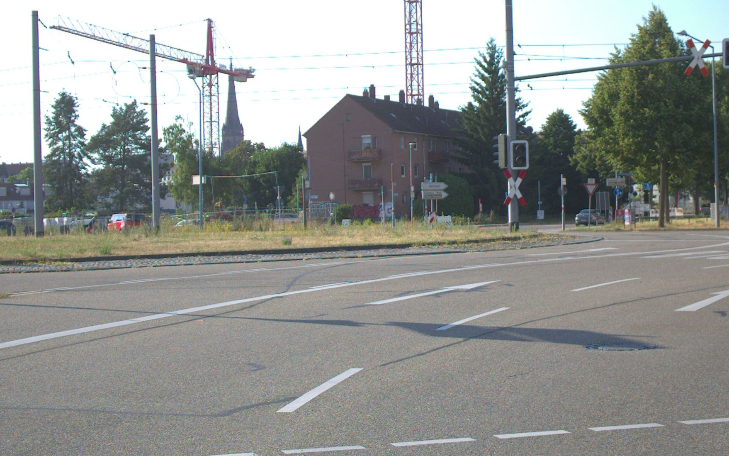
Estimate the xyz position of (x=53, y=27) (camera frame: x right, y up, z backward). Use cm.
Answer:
(-1172, 750, -5356)

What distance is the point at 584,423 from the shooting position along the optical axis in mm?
9707

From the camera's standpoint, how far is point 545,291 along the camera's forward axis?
22.1 meters

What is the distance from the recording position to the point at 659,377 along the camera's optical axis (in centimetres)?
1212

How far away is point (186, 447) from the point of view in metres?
8.83

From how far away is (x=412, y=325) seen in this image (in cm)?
1705

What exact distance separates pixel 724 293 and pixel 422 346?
26.6 feet

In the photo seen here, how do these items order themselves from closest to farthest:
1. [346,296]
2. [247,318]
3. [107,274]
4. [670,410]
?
[670,410], [247,318], [346,296], [107,274]

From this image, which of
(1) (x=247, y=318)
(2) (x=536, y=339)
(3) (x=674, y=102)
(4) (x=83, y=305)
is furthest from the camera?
(3) (x=674, y=102)

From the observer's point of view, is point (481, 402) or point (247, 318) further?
point (247, 318)

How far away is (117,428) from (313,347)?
519 cm

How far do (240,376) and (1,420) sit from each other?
285 centimetres

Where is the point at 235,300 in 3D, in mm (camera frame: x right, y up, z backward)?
(-1905, -1069, -21041)

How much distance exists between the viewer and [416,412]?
33.9 ft

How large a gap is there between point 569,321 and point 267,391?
676cm

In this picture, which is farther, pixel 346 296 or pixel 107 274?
pixel 107 274

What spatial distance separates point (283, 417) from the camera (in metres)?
10.0

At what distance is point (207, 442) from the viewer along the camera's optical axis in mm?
8962

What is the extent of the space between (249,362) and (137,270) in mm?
15850

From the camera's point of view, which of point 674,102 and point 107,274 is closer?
point 107,274

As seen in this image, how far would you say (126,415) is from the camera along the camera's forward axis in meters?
10.2

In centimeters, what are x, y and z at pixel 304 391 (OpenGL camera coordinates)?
(-48, -130, -1138)

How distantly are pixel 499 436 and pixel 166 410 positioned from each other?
2.60 meters
